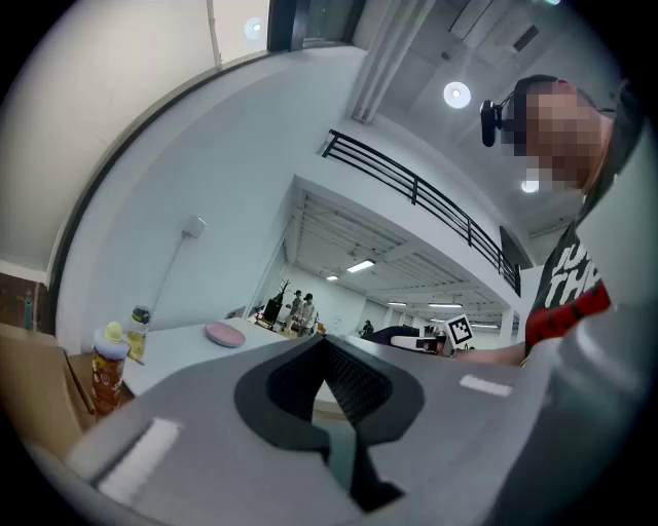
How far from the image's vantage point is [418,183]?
94.11 inches

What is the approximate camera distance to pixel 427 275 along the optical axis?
3442 millimetres

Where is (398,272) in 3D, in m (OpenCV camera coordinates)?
(1.998, 0.323, 3.993)

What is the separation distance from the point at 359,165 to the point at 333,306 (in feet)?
17.270

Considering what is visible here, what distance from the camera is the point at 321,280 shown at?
626.0 cm

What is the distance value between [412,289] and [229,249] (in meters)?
5.012

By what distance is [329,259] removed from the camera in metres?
4.935

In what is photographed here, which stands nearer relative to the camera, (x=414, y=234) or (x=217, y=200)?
(x=217, y=200)

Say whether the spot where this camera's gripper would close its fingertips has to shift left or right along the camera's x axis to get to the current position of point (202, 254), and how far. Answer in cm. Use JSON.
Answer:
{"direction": "left", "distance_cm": 69.8}

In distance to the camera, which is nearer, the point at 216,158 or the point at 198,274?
the point at 216,158

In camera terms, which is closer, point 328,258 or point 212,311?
point 212,311

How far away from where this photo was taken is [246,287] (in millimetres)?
1771

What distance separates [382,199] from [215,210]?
1835 mm

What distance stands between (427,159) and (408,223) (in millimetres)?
2240

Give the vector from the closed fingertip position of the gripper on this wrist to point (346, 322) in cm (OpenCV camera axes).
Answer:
(89.8, 251.6, 608.4)

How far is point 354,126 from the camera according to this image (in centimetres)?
253.7

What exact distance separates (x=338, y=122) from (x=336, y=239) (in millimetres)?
2500

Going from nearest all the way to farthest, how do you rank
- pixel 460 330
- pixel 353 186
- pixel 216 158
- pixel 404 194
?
pixel 460 330 → pixel 216 158 → pixel 353 186 → pixel 404 194

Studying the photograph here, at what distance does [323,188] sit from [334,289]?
16.404 feet

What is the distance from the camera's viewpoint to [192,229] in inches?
21.70

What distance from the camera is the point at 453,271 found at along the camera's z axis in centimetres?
272.5

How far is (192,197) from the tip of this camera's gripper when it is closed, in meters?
0.768

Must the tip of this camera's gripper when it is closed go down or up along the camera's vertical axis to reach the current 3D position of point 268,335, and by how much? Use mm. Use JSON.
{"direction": "down", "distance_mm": 581}

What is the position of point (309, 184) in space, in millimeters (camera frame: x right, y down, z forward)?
(-185, -928, 1753)

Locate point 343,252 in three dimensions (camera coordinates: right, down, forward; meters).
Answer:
(0.485, -0.231, 4.020)

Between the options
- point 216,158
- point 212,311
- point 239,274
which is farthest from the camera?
point 239,274

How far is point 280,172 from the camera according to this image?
4.287 ft
